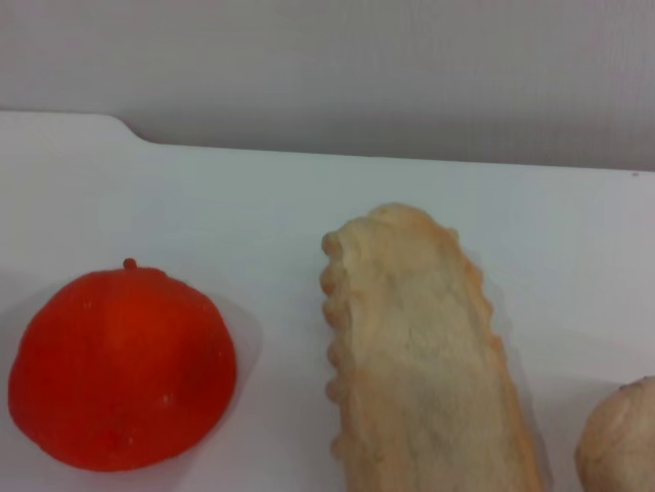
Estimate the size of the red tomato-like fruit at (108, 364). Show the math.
True size: about 8.6 cm
Opposite edges: (29, 325), (218, 420)
Apparent size = sqrt((218 - 29)^2 + (420 - 325)^2) = 212 px
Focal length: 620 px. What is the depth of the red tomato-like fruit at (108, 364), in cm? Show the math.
Distance from the camera = focal length * true size / apparent size = 620 * 8.6 / 212 = 25.2 cm
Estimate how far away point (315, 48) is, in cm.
32.3
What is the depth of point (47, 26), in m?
0.38
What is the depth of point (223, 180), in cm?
35.7
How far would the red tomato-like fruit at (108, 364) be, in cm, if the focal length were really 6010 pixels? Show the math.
Distance from the camera = focal length * true size / apparent size = 6010 * 8.6 / 212 = 243.8 cm
